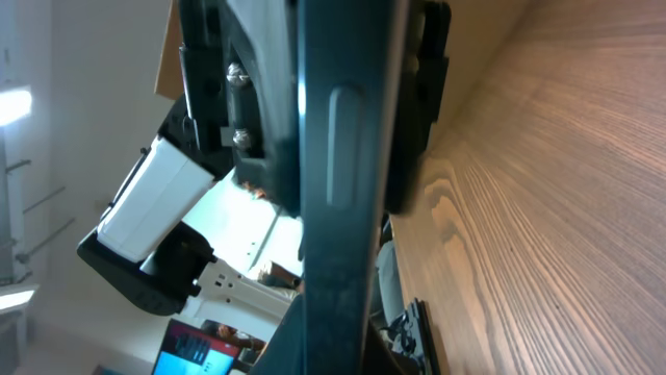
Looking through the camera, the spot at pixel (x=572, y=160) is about 42 cm away.
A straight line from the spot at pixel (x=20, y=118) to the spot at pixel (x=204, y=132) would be 269 cm long.
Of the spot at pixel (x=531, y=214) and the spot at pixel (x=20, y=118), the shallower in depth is the spot at pixel (x=531, y=214).
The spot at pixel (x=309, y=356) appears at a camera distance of 6 cm.
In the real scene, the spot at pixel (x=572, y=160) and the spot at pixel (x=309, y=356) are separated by 48 cm, point to point.
